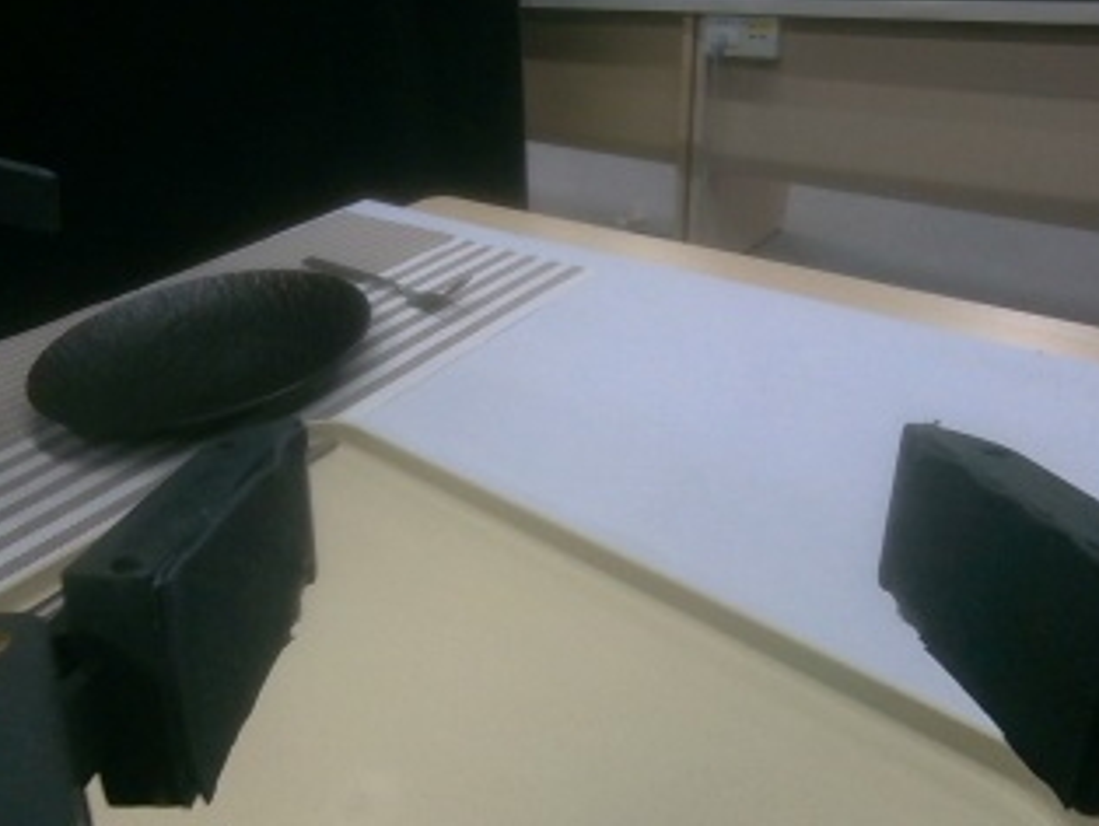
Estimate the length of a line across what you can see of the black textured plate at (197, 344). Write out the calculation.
True size ≈ 20.3 cm
Edge pixels: (29, 399), (368, 314)
Size in pixels = sqrt((368 - 29)^2 + (399 - 314)^2) = 349 px
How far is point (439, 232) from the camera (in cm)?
68.2
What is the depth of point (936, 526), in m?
0.092
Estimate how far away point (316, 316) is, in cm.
51.9
